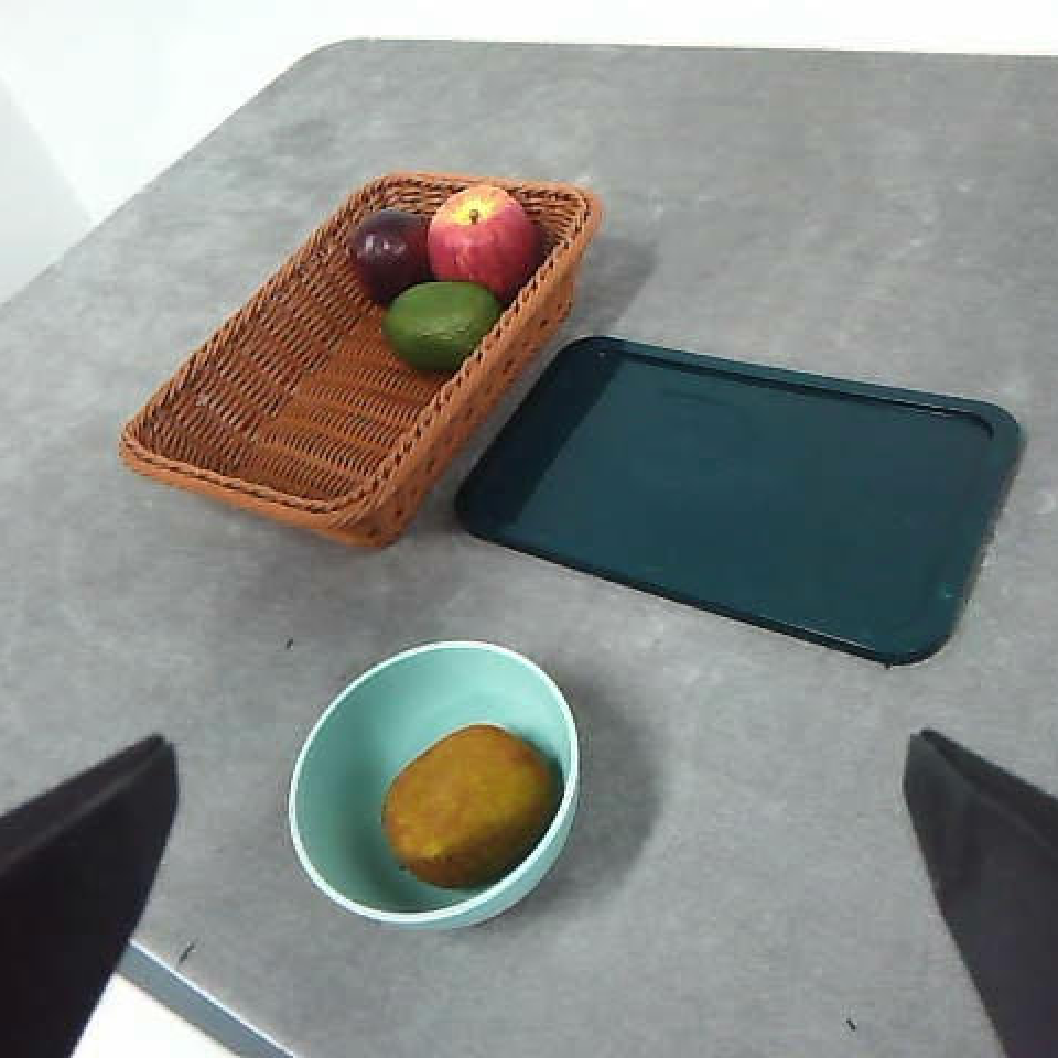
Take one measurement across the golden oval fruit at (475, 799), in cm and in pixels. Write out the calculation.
True span ≈ 6.9 cm
Opposite edges: (406, 869), (529, 746)
Span in the image = √((529 - 406)² + (869 - 746)²) = 174 px
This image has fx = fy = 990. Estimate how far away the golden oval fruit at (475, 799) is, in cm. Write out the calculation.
Distance from the camera = focal length × true span / span in the image = 990 × 6.9 / 174 = 39.3 cm
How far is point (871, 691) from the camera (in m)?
0.434
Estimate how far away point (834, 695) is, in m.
0.437
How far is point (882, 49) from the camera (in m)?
0.768
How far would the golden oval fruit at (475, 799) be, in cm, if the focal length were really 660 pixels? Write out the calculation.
Distance from the camera = focal length × true span / span in the image = 660 × 6.9 / 174 = 26.2 cm
